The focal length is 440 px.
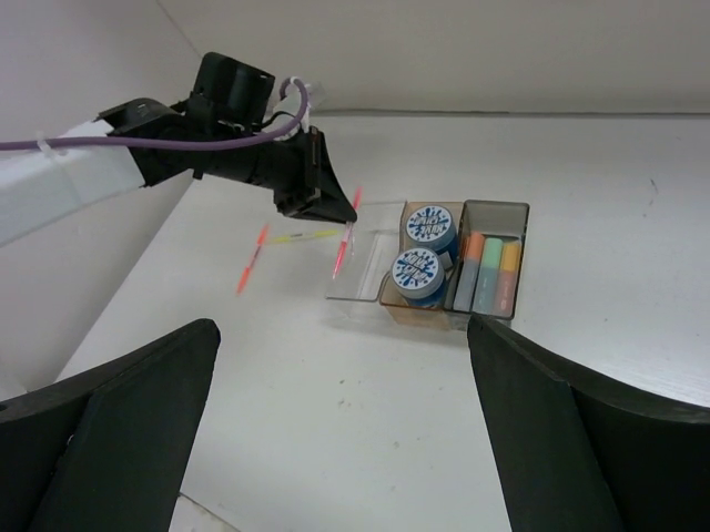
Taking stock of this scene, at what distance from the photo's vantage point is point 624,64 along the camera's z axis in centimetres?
59.3

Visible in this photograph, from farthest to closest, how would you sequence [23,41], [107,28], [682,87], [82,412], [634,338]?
[107,28], [23,41], [682,87], [634,338], [82,412]

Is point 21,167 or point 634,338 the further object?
point 634,338

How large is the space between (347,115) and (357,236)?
32.1 centimetres

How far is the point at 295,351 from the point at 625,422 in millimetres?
581

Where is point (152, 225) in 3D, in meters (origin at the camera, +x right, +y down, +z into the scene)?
(-0.439, -0.094, 0.935)

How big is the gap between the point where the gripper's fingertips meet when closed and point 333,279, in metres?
0.515

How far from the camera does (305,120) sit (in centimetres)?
50.8

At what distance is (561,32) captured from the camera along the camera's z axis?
0.590 metres

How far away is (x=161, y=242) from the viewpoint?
876mm

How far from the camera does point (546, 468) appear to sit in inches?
3.51

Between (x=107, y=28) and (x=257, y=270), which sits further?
(x=107, y=28)

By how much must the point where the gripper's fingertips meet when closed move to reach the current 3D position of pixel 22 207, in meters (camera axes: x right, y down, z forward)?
(-0.264, -0.069, 0.200)

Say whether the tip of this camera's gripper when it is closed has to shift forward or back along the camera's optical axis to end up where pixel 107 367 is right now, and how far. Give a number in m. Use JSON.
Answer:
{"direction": "back", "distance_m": 0.050}

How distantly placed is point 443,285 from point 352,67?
19.21 inches

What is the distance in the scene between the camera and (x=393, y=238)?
0.664 metres

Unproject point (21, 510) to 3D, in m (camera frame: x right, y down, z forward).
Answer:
(-0.050, 0.036, 0.065)

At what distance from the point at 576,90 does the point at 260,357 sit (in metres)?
0.617

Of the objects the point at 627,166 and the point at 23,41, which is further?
the point at 23,41

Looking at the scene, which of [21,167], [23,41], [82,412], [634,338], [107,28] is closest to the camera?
[82,412]

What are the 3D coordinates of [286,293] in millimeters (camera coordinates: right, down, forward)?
(-110, 37, 684)

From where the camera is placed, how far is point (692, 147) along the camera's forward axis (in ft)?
1.866

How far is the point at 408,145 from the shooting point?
2.505 ft

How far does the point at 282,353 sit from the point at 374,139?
424 mm

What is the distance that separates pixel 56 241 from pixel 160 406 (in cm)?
84.1

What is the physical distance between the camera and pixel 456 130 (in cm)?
74.1

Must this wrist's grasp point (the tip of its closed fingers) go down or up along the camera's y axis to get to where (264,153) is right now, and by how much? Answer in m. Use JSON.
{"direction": "up", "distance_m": 0.143}
